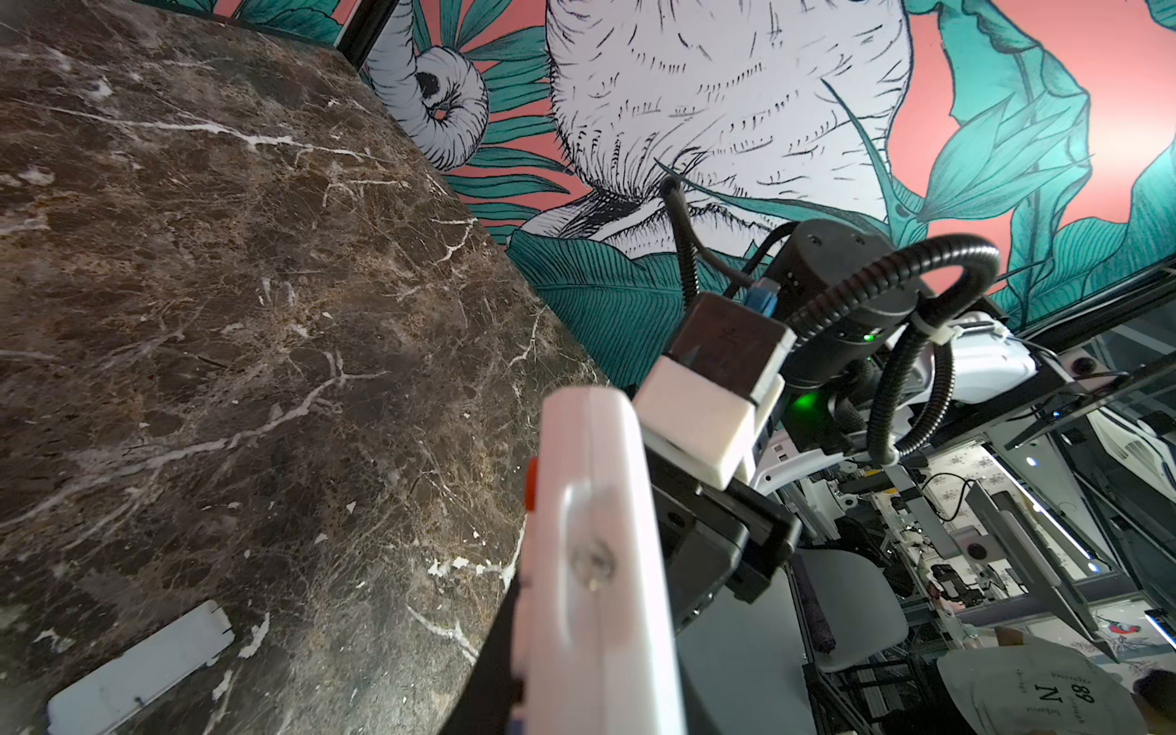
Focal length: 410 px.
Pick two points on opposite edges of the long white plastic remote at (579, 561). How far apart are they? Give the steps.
Real size ≈ 2.1 cm
Edge pixels: (520, 561), (662, 561)
Size in pixels = 662 - 520 = 142 px
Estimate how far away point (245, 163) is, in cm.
38.6
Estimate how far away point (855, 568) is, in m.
1.184
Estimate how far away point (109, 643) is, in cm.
19.2
